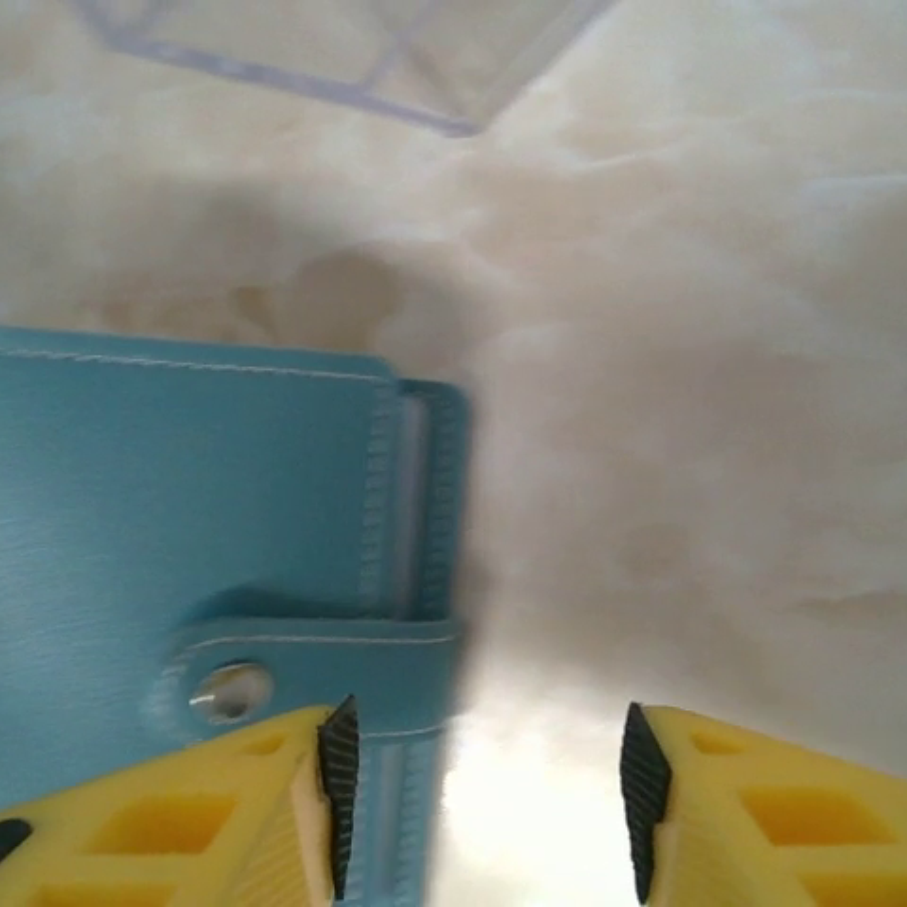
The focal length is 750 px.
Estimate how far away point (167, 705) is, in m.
0.109
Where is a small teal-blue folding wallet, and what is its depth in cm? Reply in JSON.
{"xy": [150, 514], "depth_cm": 10.7}
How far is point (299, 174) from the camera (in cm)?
15.0
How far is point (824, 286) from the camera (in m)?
0.117
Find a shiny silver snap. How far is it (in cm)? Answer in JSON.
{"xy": [233, 690], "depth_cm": 11.0}
